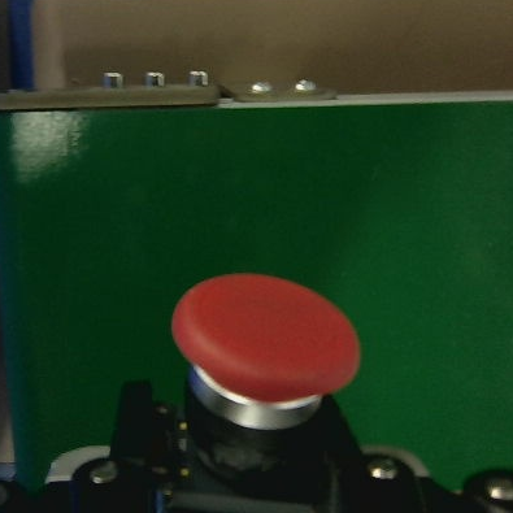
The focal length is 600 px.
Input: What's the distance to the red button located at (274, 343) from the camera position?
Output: Maybe 126 millimeters.
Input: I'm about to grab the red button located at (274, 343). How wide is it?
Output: About 40 millimeters.
